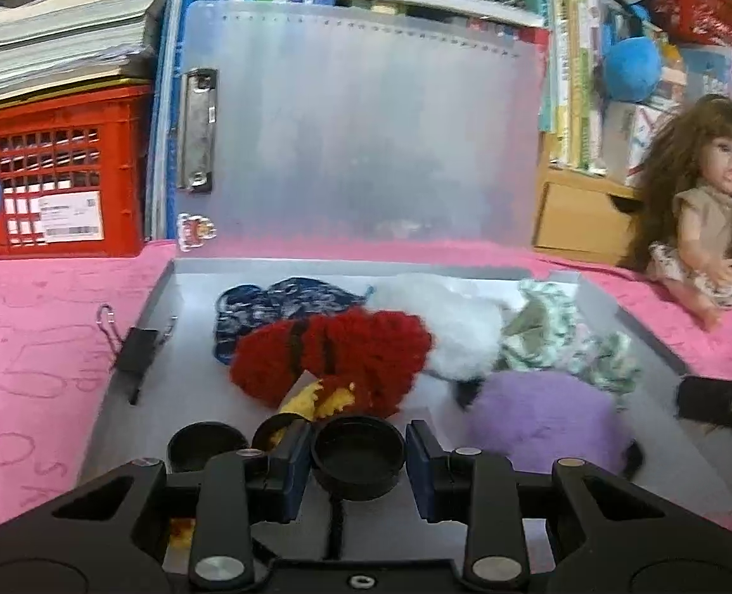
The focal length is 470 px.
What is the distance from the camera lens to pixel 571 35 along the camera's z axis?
0.441 metres

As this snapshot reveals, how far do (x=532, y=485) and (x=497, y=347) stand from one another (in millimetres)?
161

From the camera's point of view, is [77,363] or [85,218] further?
[85,218]

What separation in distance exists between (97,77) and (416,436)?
34.2cm

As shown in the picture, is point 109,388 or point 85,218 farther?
point 85,218

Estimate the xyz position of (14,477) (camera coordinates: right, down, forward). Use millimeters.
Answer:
(-151, 76, 150)

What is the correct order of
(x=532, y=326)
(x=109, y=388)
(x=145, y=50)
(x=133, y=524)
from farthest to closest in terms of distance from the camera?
1. (x=145, y=50)
2. (x=532, y=326)
3. (x=109, y=388)
4. (x=133, y=524)

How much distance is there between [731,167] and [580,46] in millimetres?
216

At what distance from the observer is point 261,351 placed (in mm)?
203

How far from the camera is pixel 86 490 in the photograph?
0.073 m

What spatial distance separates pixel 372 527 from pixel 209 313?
0.544ft

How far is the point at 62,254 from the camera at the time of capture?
35.5 cm

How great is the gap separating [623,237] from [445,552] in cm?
44.4

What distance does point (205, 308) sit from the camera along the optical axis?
0.900 ft

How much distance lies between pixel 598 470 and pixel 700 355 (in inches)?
12.77

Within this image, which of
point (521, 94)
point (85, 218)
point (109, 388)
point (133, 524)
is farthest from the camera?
point (521, 94)

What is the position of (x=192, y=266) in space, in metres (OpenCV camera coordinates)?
(-0.108, -0.020, 0.283)

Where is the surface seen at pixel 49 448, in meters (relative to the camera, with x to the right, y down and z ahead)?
(-0.143, 0.066, 0.170)

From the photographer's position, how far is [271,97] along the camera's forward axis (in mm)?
350

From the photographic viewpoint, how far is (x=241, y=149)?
0.354 m

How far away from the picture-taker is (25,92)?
10.56 inches

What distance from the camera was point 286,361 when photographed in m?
0.200
